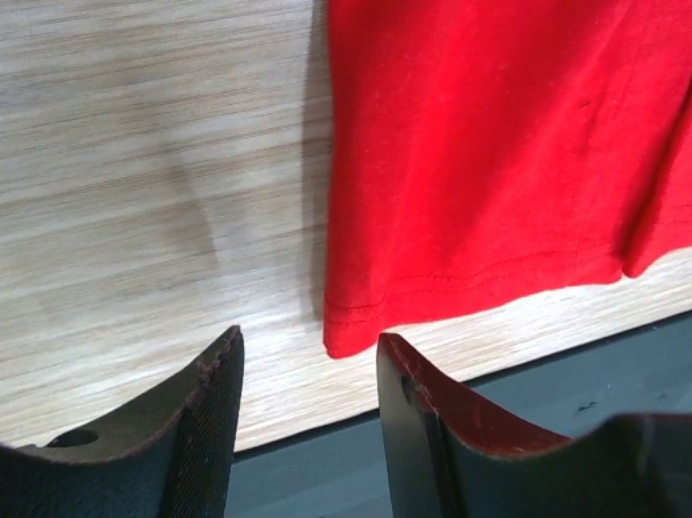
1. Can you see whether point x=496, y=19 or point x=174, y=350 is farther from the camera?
Point x=174, y=350
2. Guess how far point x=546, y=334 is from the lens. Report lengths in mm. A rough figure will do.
235 mm
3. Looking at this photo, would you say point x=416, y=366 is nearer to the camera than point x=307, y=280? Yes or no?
Yes
